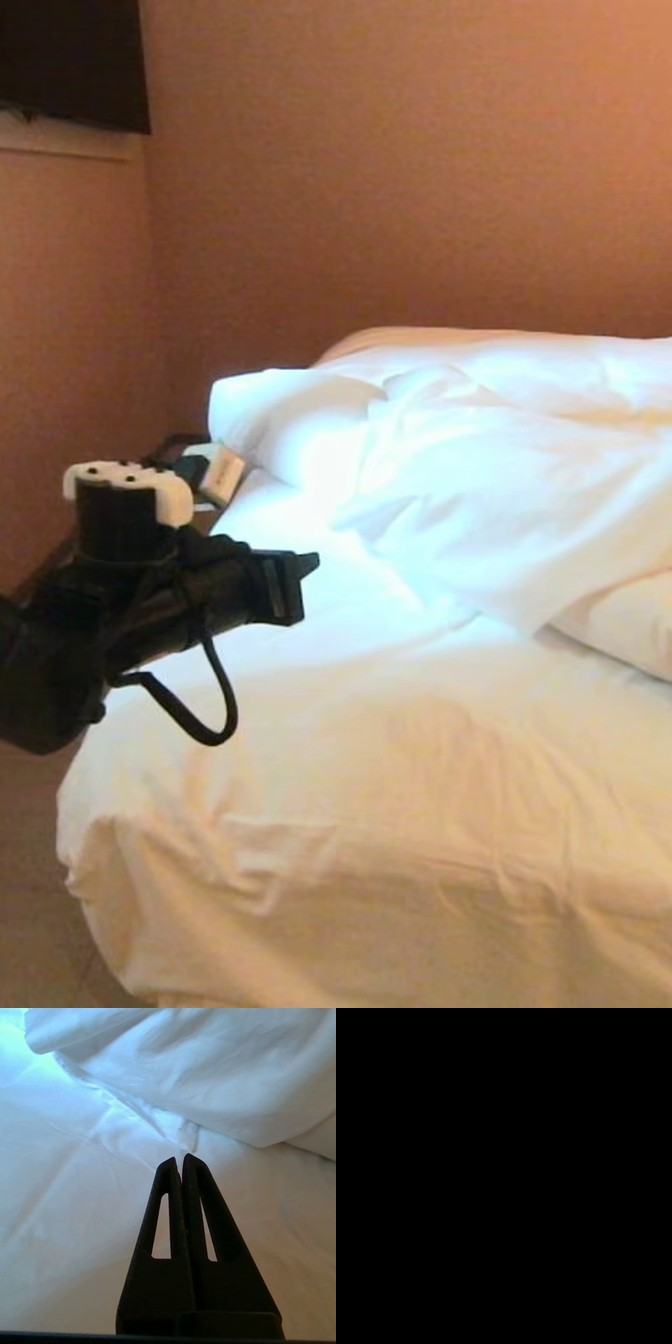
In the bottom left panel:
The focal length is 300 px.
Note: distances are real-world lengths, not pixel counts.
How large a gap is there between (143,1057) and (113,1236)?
16.5 cm

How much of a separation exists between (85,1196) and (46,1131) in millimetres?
77

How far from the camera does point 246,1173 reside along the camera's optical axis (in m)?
0.33

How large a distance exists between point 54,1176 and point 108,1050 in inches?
5.06

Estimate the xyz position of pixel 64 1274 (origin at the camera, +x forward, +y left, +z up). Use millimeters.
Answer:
(200, 70, -66)

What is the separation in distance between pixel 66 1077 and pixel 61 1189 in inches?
5.42

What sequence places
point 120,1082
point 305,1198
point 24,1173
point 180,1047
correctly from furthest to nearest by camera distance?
point 305,1198 → point 120,1082 → point 180,1047 → point 24,1173

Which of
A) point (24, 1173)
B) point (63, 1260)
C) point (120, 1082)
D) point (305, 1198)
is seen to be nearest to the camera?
point (63, 1260)

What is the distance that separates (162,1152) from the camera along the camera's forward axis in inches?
11.99

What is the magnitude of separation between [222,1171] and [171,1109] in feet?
0.27

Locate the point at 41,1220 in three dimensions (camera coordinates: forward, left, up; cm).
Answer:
(22.0, 9.4, -3.3)

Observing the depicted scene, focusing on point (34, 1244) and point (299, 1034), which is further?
point (299, 1034)

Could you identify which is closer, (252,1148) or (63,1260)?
(63,1260)

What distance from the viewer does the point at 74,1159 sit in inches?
10.34

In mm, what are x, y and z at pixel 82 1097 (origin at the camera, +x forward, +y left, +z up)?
(306, 88, 80)

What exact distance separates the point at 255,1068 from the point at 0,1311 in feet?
0.95

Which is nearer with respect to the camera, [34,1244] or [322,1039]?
[34,1244]

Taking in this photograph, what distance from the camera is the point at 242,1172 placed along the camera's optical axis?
12.80 inches

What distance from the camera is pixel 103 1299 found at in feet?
0.65

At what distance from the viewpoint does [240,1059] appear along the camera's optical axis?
29.1 cm

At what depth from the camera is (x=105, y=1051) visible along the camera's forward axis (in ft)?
0.93

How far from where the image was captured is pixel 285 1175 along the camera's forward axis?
1.140 ft

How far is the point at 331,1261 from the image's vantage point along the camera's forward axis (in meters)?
0.30
